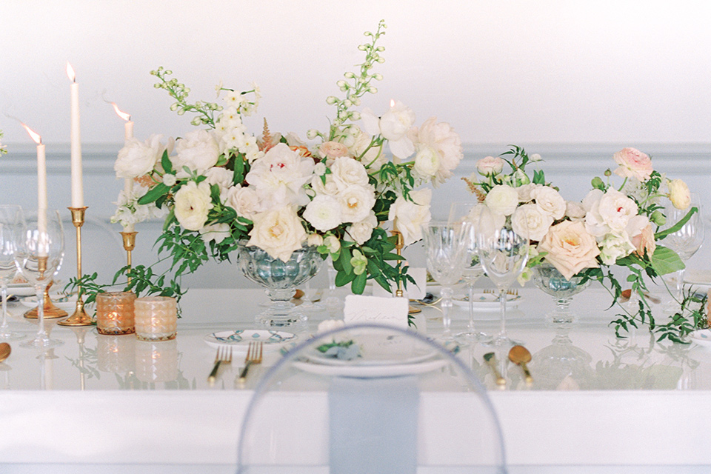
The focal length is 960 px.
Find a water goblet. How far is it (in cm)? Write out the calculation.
Location: (40, 262)
Endpoints: (40, 209), (40, 346)
Span in pixels = 346 − 209 = 137 px
Real span ≈ 21.1 cm
Depth = focal length × real span ÷ span in pixels = 960 × 21.1 ÷ 137 = 147.9 cm
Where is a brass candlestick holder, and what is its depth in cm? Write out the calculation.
Location: (79, 308)
Endpoints: (78, 207), (78, 324)
Span in pixels = 324 − 207 = 117 px
Real span ≈ 19.7 cm
Depth = focal length × real span ÷ span in pixels = 960 × 19.7 ÷ 117 = 161.6 cm
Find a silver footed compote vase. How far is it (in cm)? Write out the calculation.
Location: (279, 280)
Endpoints: (258, 246), (292, 324)
Span in pixels = √((292 − 258)² + (324 − 246)²) = 85 px
Real span ≈ 14.0 cm
Depth = focal length × real span ÷ span in pixels = 960 × 14.0 ÷ 85 = 158.1 cm
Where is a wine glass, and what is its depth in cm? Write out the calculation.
Location: (469, 263)
Endpoints: (465, 202), (474, 341)
Span in pixels = √((474 − 465)² + (341 − 202)²) = 139 px
Real span ≈ 20.6 cm
Depth = focal length × real span ÷ span in pixels = 960 × 20.6 ÷ 139 = 142.3 cm
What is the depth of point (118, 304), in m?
1.527
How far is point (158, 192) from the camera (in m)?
1.490
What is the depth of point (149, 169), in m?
1.487
